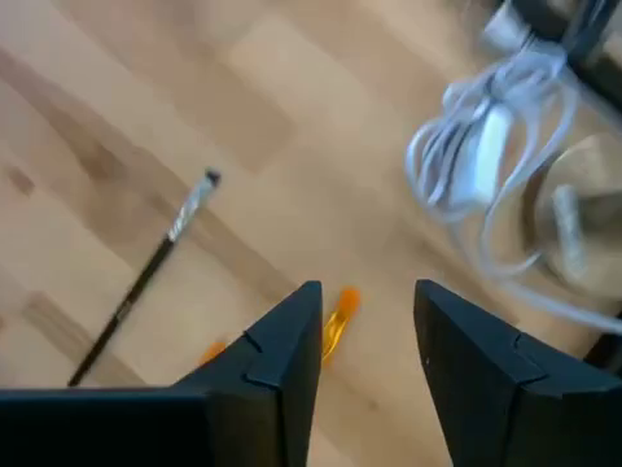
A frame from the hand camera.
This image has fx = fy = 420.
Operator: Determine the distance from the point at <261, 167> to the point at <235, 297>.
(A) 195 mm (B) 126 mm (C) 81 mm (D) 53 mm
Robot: C
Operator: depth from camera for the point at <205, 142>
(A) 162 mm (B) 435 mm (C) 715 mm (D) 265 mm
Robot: D
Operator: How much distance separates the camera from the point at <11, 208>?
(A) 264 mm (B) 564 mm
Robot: A
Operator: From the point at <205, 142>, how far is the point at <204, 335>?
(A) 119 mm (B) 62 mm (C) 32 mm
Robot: A
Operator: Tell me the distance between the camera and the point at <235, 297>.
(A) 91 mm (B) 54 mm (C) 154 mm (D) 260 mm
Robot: D
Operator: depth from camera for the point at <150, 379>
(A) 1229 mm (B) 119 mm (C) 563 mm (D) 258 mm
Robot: D
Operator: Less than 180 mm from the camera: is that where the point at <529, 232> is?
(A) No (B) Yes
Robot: A
